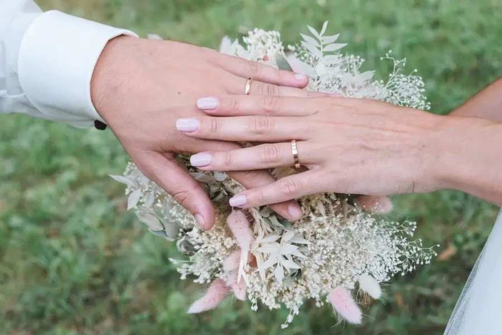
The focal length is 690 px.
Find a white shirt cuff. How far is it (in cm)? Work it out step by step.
Location: (62, 65)
Endpoints: (58, 120), (67, 14)
Span in the image = √((67 − 58)² + (120 − 14)²) = 106 px
Real span ≈ 7.7 cm
Depth = focal length × real span ÷ span in the image = 690 × 7.7 ÷ 106 = 50.1 cm
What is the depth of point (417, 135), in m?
0.478
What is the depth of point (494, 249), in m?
0.486
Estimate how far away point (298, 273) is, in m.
0.489
